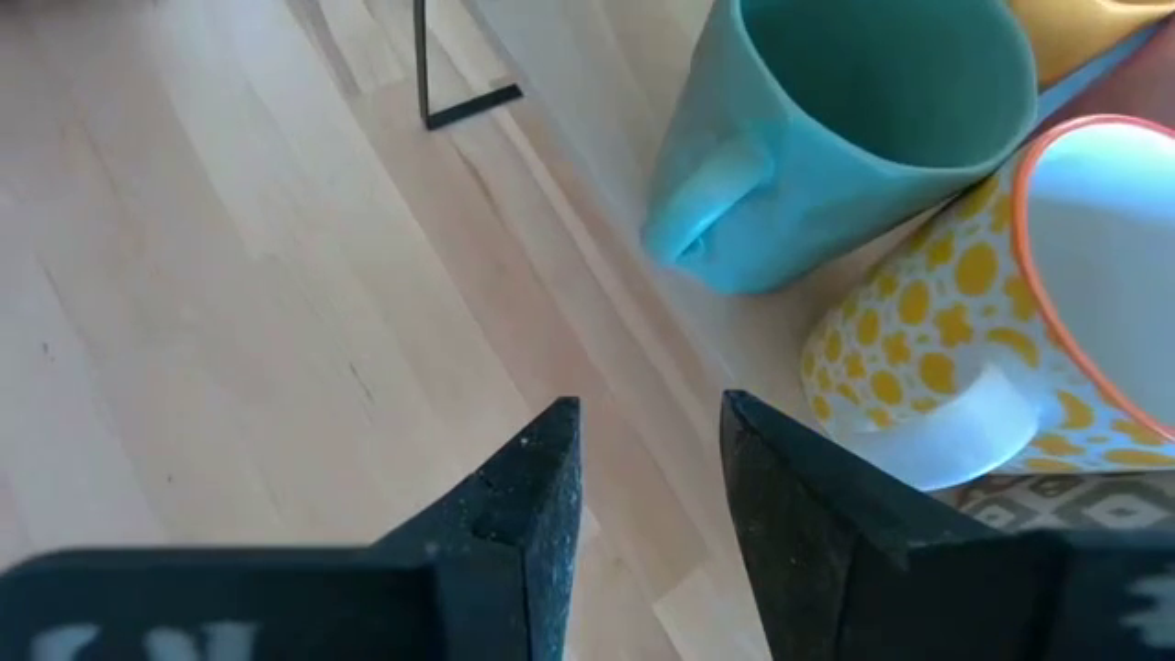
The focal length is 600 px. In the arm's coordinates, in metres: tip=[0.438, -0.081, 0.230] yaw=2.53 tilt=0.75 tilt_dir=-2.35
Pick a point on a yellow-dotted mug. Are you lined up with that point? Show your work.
Yellow-dotted mug: at (918, 349)
Spot straight below the gripper: (537, 525)
Offset right in the image ~ 0.081 m
Offset up in the image ~ 0.030 m
Image right, in the arm's axes = (cos(yaw), sin(yaw)) = (cos(2.53), sin(2.53)) = (-0.819, 0.574)
Image up, in the arm's axes = (-sin(yaw), cos(yaw)) = (-0.574, -0.819)
Move = offset right * image right + offset up * image up = 0.081 * (-0.819, 0.574) + 0.030 * (-0.574, -0.819) = (-0.084, 0.022) m
Goal = tip + move = (0.438, -0.081) + (-0.084, 0.022) = (0.354, -0.059) m
Length of the move = sqrt((-0.084)**2 + 0.022**2) = 0.087 m
Lined up (within 0.02 m)? 0.087 >= 0.02, so no
